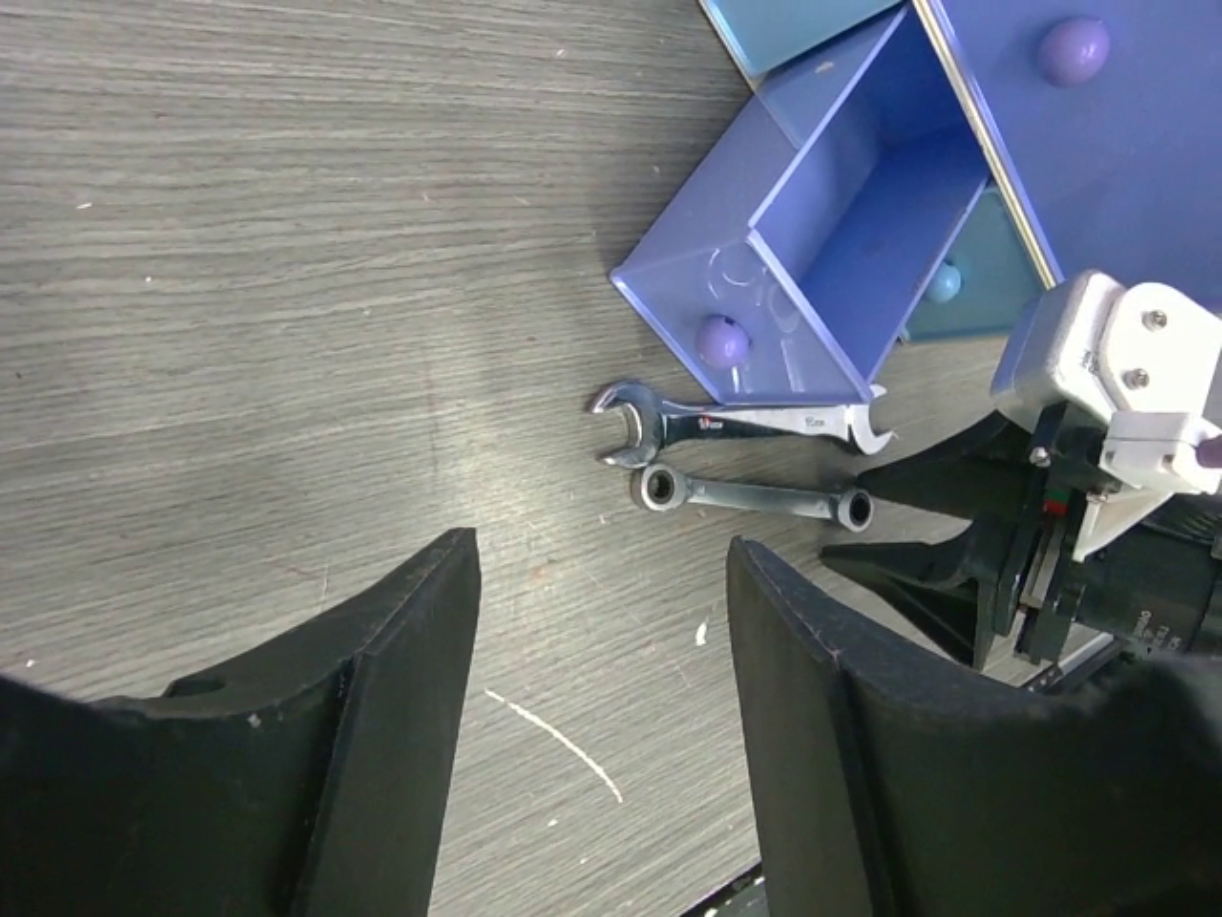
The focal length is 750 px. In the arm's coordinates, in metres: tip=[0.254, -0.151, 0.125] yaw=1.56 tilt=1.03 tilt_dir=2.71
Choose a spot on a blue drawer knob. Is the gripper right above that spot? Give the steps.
Blue drawer knob: pixel (1075, 48)
Where the gripper would land: (410, 516)
Error right in the picture ≈ 0.160 m
Error up in the picture ≈ 0.145 m
Picture right, in the arm's axes = (cos(yaw), sin(yaw)) = (cos(1.56), sin(1.56)) = (0.011, 1.000)
Picture up, in the arm's axes = (-sin(yaw), cos(yaw)) = (-1.000, 0.011)
Move = error right * picture right + error up * picture up = 0.160 * (0.011, 1.000) + 0.145 * (-1.000, 0.011) = (-0.143, 0.162) m
New position = tip + move = (0.254, -0.151) + (-0.143, 0.162) = (0.111, 0.011) m
Distance to move = sqrt((-0.143)^2 + 0.162^2) = 0.216 m
Lined up (within 0.02 m)? 0.216 >= 0.02, so no
